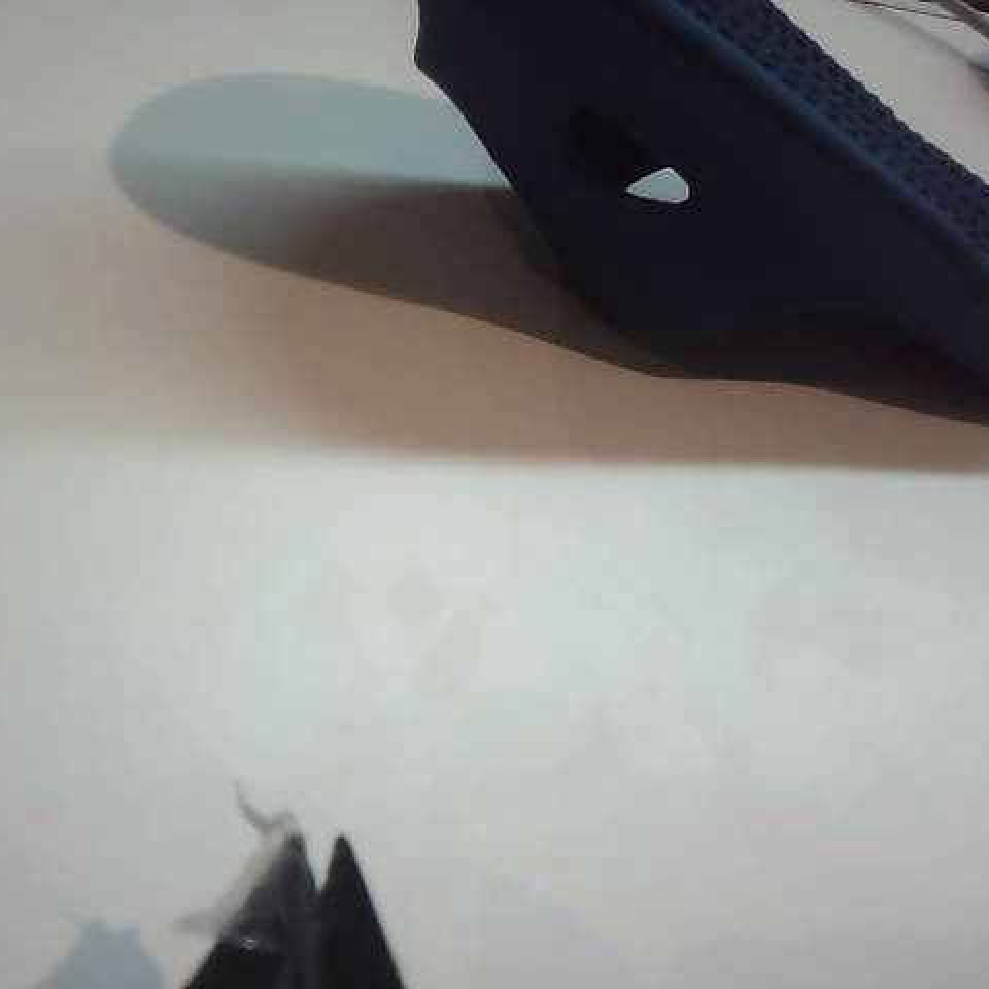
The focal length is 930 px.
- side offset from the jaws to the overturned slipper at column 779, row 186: Right 9.6 centimetres
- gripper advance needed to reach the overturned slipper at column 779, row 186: 16.4 centimetres
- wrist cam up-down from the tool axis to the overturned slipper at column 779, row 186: Up 3.6 centimetres
